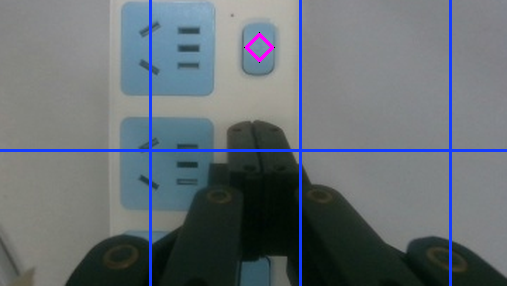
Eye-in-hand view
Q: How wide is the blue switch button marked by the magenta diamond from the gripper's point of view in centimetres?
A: 1.1 cm
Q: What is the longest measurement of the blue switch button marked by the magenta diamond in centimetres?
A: 1.9 cm
